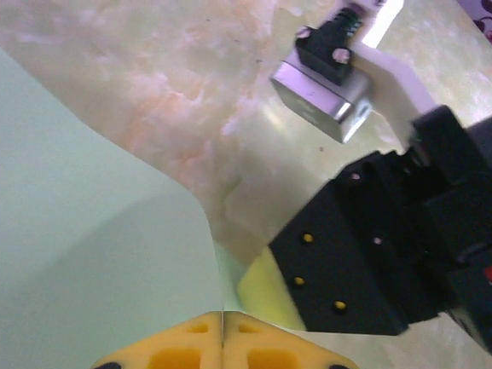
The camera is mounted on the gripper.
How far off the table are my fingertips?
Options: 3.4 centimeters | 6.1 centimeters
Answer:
6.1 centimeters
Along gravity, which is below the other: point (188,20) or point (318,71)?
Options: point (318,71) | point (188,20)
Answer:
point (188,20)
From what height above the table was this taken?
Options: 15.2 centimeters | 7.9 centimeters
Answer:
15.2 centimeters
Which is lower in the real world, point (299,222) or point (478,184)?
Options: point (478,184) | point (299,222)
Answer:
point (299,222)
